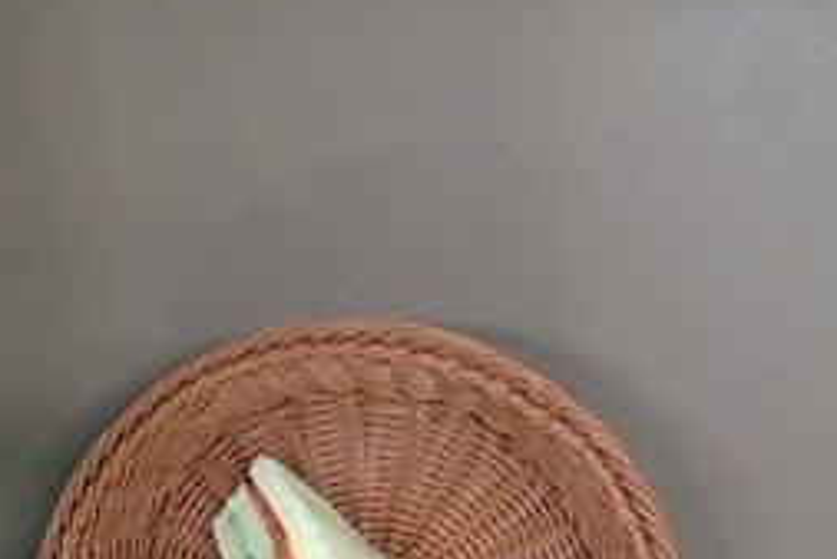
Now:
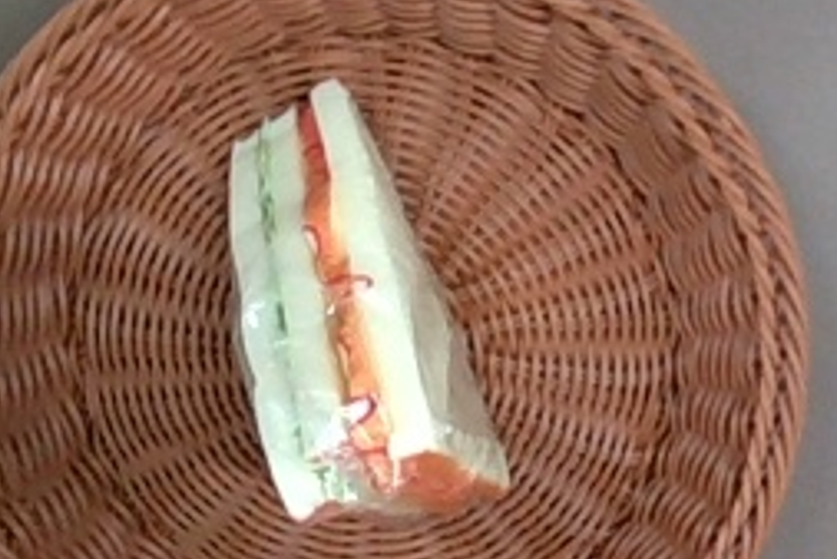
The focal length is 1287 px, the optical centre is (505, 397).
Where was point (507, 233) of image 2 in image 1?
[423, 503]
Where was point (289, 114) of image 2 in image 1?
[241, 488]
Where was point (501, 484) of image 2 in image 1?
out of view
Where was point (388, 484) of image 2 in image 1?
out of view
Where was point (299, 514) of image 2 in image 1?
out of view
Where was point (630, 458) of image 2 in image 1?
out of view
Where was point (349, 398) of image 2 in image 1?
out of view
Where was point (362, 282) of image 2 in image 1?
out of view
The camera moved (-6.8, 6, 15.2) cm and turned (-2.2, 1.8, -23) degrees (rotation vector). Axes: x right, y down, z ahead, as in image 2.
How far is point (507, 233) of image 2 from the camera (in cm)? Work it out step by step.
In image 1: (423, 503)
Lens distortion: small
Corrected for the turn = (423, 503) rotated by (2.2, -1.8, 23) degrees = (358, 406)
Parallax in y = 406 − 233 = 173 px
Pixels from centre = 406 − 397 = 9 px
Depth = (focal length × move down − pixels from centre × move ahead) ÷ parallax = (1287 × 6 − 9 × 15.2) ÷ 173 = (7722 − 136.8) ÷ 173 = 7585.2 ÷ 173 = 43.8 cm
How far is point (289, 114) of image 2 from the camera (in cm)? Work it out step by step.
In image 1: (241, 488)
Lens distortion: small
Corrected for the turn = (241, 488) rotated by (2.2, -1.8, 23) degrees = (195, 321)
Parallax in y = 321 − 114 = 207 px
Pixels from centre = 321 − 397 = -76 px
Depth = (focal length × move down − pixels from centre × move ahead) ÷ parallax = (1287 × 6 − (-76) × 15.2) ÷ 207 = (7722 − (-1155.2)) ÷ 207 = 8877.2 ÷ 207 = 42.9 cm
